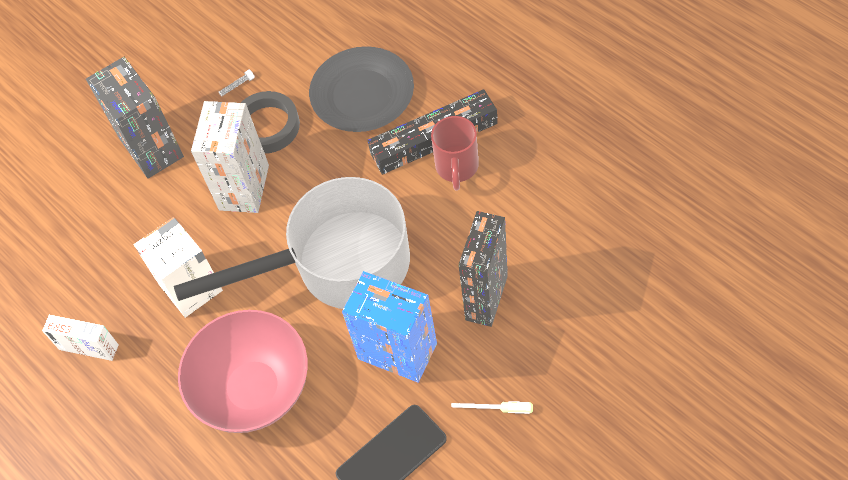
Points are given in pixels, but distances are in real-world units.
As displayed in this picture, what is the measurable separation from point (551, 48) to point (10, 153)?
89.3 centimetres

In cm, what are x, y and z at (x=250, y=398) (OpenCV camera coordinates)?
(-24.3, 22.2, 158.7)

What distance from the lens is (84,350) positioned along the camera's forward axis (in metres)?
1.63

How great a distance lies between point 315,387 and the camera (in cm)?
159.2

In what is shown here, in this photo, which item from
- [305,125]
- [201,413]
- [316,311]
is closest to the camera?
[201,413]

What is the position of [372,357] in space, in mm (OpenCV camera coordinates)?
(-71, 163, 1573)

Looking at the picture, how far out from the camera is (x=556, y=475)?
1.50 metres

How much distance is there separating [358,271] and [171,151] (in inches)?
14.41

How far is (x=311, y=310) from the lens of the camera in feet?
5.42

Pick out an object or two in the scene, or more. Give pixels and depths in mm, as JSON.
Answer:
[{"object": "bowl", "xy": [243, 371], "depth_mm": 1608}, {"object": "box", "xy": [419, 131], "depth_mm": 1740}]

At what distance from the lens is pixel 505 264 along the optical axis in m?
1.60

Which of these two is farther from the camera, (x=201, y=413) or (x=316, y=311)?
(x=316, y=311)

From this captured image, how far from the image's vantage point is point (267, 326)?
5.255 ft

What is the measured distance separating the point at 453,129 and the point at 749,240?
0.47m

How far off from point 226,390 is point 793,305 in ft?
2.64

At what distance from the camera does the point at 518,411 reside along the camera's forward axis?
1.54m

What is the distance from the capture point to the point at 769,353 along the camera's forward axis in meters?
1.56

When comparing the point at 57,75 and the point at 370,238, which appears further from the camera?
the point at 57,75
